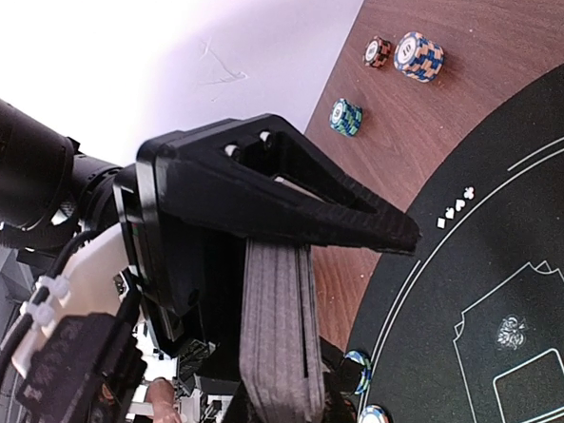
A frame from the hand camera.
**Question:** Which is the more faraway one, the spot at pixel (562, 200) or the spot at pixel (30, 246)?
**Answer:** The spot at pixel (30, 246).

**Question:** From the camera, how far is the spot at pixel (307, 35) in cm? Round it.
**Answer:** Approximately 49 cm.

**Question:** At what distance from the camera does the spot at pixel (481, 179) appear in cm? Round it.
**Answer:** Approximately 19 cm.

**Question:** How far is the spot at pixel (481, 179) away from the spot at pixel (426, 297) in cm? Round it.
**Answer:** Approximately 9 cm.

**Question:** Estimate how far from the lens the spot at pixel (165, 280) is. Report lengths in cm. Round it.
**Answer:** Approximately 11 cm.

